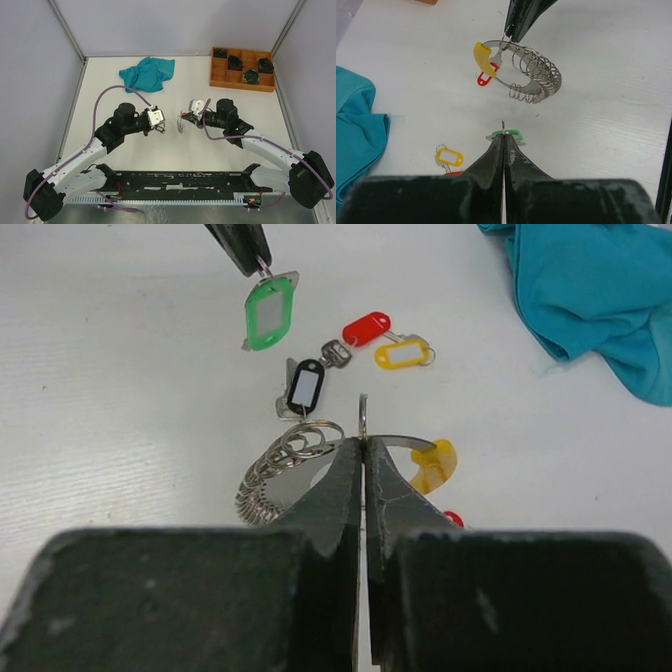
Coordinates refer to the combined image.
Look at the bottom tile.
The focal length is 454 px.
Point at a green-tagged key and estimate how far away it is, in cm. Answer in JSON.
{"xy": [268, 311], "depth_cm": 18.5}
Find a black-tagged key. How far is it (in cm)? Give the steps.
Location: (306, 384)
Edges: (291, 382), (320, 391)
Size in pixels = sqrt((320 - 291)^2 + (391 - 382)^2) = 30 px
Physical size ≈ 2.3 cm
Distance from the camera = focal length * physical size / size in pixels = 454 * 2.3 / 30 = 34.8 cm
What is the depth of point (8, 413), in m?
0.288
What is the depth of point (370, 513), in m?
0.089
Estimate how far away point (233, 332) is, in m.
0.352
